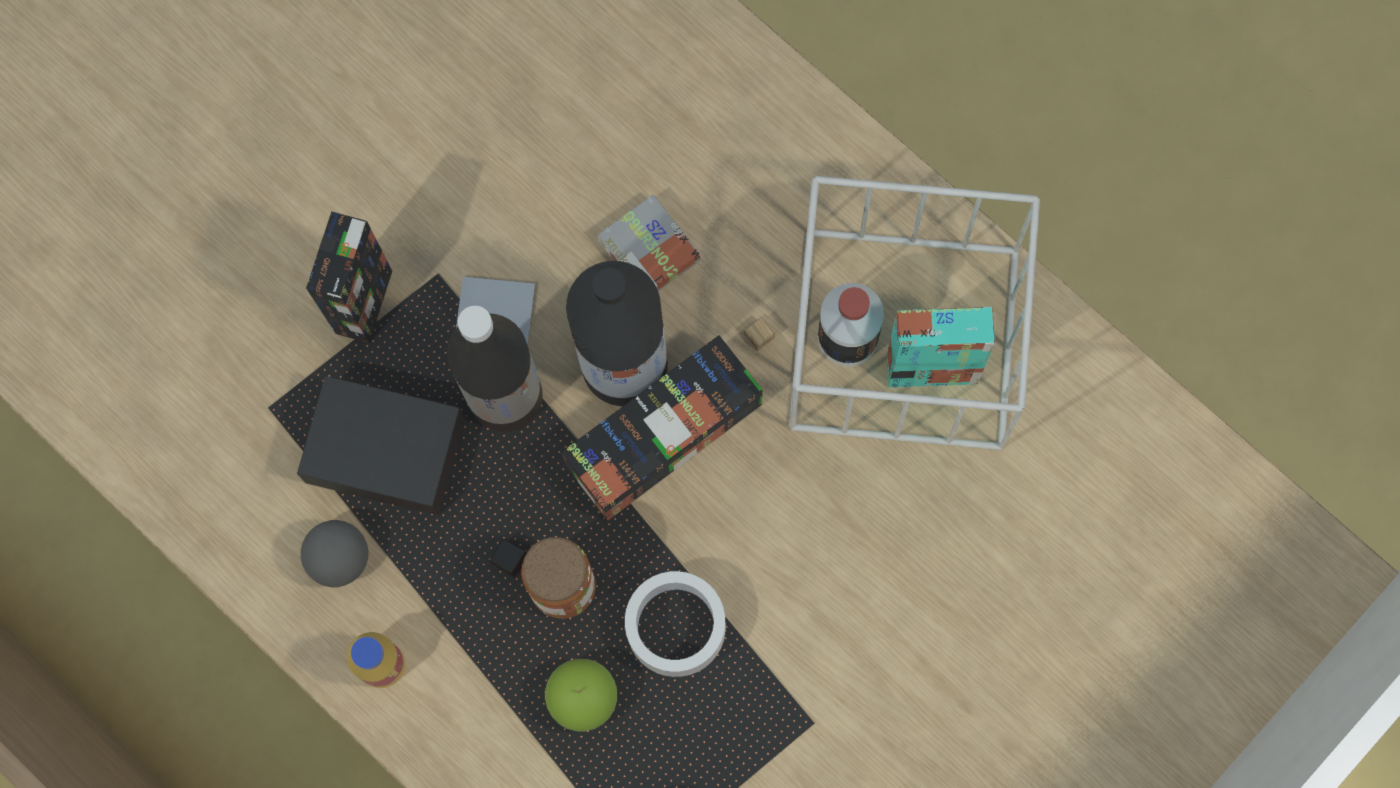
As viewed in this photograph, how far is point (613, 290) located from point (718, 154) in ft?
1.305

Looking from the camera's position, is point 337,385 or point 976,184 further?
point 976,184

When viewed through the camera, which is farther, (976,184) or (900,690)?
(976,184)

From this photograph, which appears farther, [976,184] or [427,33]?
[976,184]

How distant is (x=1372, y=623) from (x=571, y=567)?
2.482 ft

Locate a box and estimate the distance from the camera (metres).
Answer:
(663, 427), 2.417 metres

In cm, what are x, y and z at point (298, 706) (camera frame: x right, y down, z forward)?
(-49.7, 38.7, 304.1)

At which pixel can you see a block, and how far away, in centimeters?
[759, 333], 248.8 centimeters

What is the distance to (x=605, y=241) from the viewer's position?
2507 mm

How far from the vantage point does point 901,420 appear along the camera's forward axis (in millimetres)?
2393

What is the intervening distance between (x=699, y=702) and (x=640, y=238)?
0.474 m

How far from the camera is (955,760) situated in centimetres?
241.3

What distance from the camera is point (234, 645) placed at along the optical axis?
3059 mm

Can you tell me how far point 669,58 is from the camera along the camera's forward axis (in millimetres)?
2578

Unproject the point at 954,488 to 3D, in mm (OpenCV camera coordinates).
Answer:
(256, 95, 2473)

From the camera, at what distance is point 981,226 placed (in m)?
2.533

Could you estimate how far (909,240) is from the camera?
2522mm

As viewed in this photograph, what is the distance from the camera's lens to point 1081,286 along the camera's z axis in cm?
314.4

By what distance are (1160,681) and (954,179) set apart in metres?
0.946
